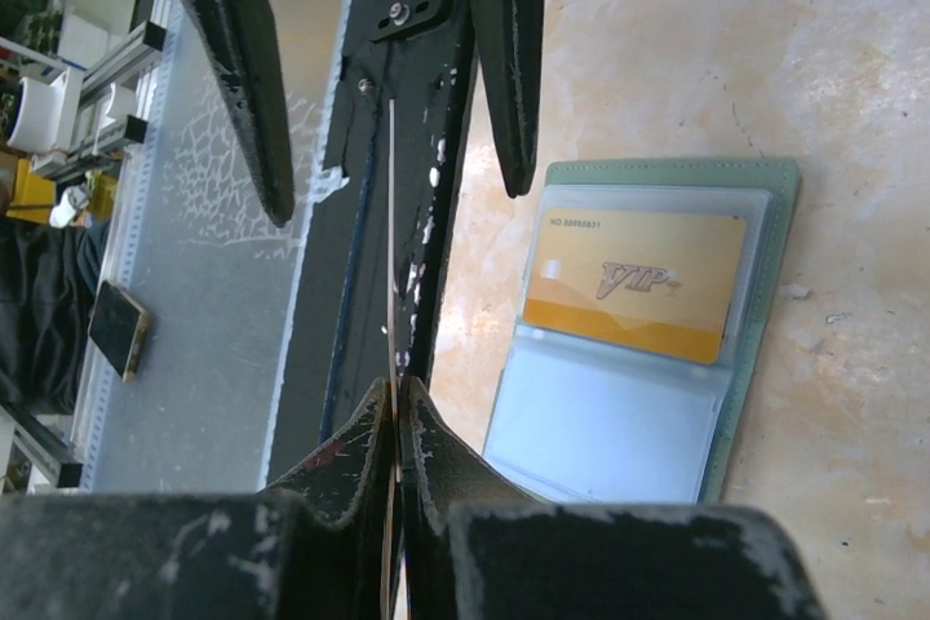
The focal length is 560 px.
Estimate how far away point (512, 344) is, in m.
0.266
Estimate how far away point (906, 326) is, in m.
0.171
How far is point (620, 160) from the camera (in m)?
0.245
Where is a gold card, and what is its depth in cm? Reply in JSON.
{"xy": [632, 283], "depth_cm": 22.3}
